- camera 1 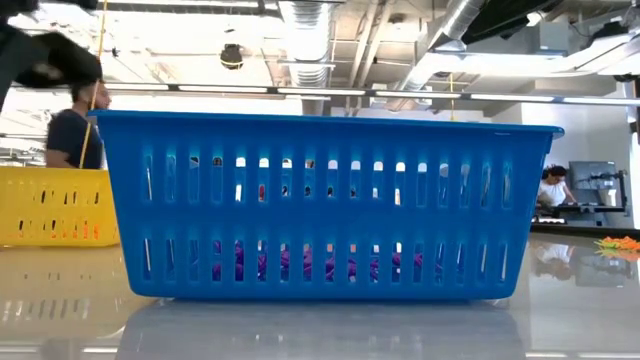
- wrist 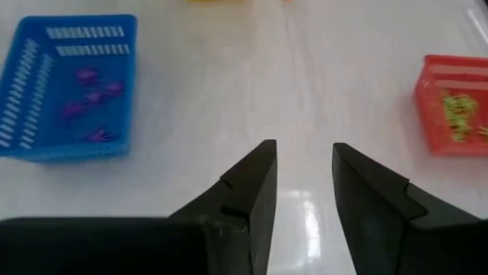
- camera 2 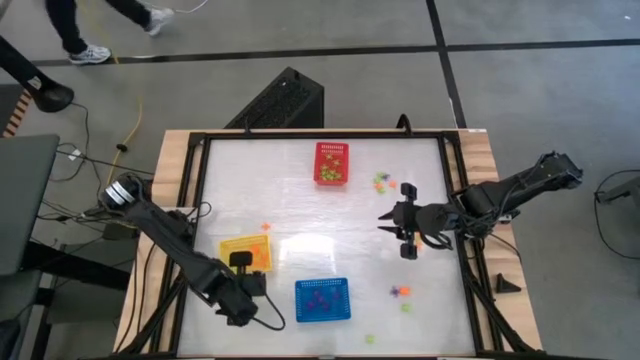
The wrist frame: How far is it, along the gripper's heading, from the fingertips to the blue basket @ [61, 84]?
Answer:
0.229 m
